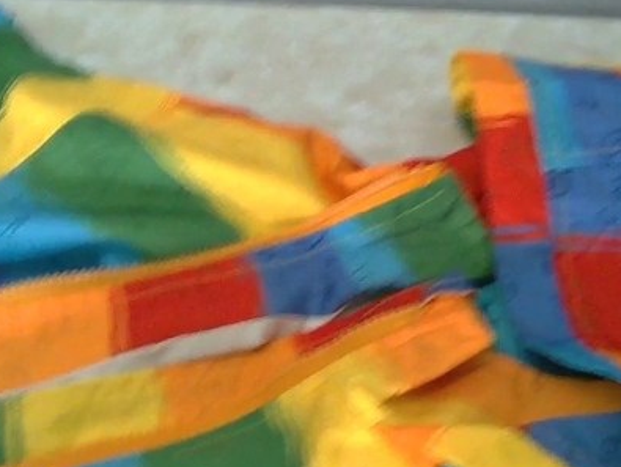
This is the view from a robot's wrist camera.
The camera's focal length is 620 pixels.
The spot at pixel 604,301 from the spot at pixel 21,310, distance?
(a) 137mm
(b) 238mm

b

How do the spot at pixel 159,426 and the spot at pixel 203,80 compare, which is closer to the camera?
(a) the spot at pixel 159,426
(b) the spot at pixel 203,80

a

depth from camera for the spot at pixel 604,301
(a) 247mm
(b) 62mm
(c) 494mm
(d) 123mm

a

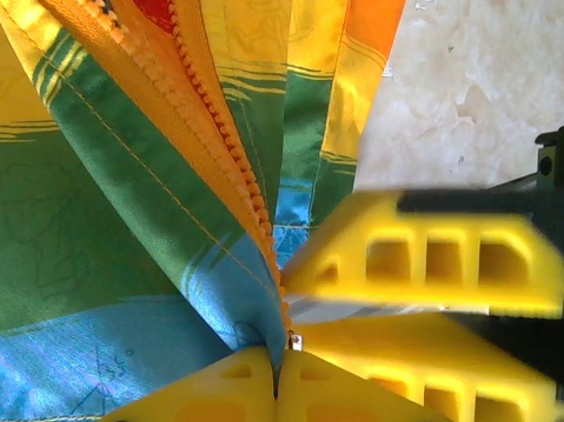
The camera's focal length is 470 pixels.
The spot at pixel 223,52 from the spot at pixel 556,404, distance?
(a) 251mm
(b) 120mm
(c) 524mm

b

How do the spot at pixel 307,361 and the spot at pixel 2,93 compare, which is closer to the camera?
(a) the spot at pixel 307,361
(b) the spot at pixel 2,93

a

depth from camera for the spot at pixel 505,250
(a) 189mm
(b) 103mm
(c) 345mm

b

